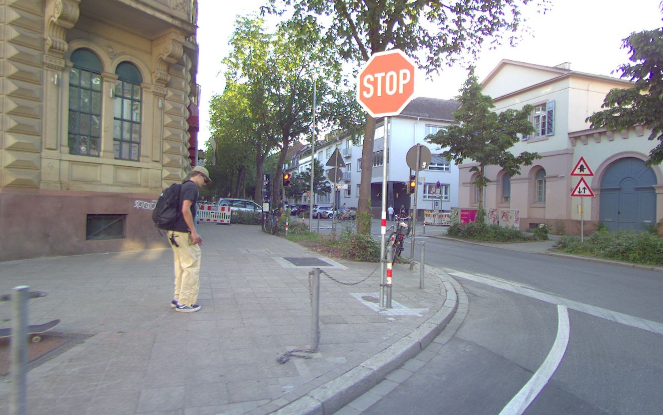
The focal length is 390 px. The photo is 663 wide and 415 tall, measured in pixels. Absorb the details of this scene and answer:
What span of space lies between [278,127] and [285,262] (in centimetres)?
2242

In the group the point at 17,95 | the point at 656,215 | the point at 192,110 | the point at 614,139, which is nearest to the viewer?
the point at 17,95

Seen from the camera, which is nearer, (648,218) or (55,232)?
(55,232)

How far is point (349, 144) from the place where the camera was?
5130 centimetres

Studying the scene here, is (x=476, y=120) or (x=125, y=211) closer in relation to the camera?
(x=125, y=211)

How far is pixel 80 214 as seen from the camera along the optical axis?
810 cm

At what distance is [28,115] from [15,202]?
162 centimetres

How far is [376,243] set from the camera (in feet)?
34.9

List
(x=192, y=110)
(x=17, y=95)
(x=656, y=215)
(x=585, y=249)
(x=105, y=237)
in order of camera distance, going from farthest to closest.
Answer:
(x=656, y=215) > (x=585, y=249) > (x=192, y=110) > (x=105, y=237) > (x=17, y=95)

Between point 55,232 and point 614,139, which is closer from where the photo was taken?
point 55,232

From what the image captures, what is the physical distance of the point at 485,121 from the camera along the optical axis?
1886cm

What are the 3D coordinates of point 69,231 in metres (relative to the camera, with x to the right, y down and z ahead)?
(-5.44, 0.49, 7.94)

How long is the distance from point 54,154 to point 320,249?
617cm

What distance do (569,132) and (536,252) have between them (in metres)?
11.9

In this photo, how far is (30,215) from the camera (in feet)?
24.3

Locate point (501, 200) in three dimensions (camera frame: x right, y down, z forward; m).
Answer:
(11.40, -0.47, 26.57)

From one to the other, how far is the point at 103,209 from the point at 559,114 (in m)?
23.1

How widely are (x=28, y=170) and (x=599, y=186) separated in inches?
942

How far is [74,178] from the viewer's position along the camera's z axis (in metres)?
8.08

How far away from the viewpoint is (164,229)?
14.6 ft

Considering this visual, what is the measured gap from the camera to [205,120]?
162 feet

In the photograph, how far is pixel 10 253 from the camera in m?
7.13

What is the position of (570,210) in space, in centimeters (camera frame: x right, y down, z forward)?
(1323, 14, 2202)
